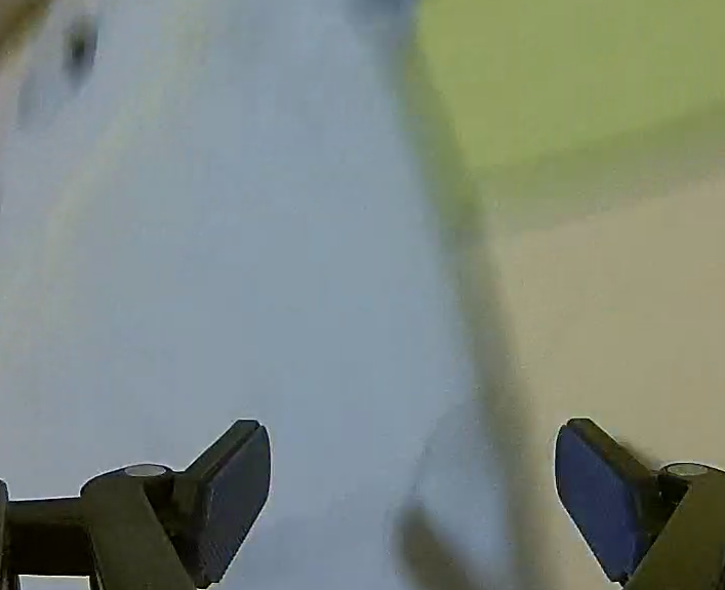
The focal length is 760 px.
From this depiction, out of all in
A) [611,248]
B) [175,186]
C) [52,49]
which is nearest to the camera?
[611,248]

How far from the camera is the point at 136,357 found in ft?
1.16

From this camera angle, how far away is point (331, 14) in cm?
30.4

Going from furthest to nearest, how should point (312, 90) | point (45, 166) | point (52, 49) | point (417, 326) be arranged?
point (52, 49) → point (45, 166) → point (312, 90) → point (417, 326)

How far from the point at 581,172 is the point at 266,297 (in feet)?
0.44

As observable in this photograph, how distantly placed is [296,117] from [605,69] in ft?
0.47

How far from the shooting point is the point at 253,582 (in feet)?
0.82

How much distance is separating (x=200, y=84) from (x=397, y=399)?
23.0 centimetres

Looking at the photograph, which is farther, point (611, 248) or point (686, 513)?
point (611, 248)

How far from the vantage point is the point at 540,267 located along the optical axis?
19.6cm

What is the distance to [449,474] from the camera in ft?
0.66

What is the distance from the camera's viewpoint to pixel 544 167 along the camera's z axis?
8.00 inches

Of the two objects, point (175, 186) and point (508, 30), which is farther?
point (175, 186)

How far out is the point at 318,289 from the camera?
0.859 ft

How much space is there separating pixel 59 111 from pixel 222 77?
28.0 centimetres

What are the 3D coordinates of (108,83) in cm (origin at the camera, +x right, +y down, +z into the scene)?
(-17.8, -14.4, 49.7)

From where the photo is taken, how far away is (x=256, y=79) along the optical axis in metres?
0.34

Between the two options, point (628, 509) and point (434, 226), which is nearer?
point (628, 509)

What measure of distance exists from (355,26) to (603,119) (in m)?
0.13

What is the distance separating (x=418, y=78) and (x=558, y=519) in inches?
6.01

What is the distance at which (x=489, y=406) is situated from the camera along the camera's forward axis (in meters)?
0.20

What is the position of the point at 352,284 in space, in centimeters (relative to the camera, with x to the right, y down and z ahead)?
(-0.3, -0.3, 25.0)

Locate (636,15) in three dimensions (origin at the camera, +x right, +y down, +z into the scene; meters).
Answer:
(0.075, -0.076, 0.190)
